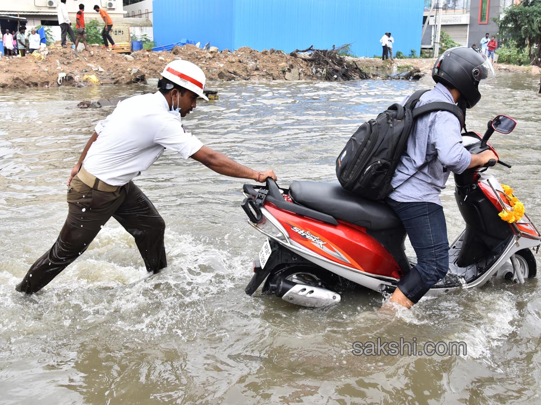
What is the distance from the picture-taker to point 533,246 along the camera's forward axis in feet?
12.3

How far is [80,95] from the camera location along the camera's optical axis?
15.8 metres

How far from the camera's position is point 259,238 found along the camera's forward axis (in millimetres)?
5113

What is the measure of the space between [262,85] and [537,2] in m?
19.6

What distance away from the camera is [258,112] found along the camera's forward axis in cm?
1280

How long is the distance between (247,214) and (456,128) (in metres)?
1.42

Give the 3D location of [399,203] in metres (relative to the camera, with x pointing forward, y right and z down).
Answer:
(3.25, 0.85, 0.00)

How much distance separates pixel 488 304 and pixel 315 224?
5.15 ft

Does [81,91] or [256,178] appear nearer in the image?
[256,178]

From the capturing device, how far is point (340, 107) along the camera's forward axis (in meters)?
14.0

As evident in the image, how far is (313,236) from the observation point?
329 cm

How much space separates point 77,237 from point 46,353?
2.59ft

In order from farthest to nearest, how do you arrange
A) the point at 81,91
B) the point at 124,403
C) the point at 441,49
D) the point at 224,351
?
the point at 441,49 → the point at 81,91 → the point at 224,351 → the point at 124,403

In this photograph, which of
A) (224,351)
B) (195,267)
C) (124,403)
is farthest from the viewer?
(195,267)

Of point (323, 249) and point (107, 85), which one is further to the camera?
point (107, 85)

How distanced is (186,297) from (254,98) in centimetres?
1254

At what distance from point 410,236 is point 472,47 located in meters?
1.32

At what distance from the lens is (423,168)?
3186 mm

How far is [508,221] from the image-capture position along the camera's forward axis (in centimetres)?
358

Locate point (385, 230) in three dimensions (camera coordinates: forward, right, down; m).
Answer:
(3.43, 0.80, 0.20)

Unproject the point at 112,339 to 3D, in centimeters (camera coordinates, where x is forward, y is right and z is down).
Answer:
(326, -104, 90)

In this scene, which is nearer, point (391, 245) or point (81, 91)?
point (391, 245)

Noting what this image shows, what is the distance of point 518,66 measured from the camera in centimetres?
2991
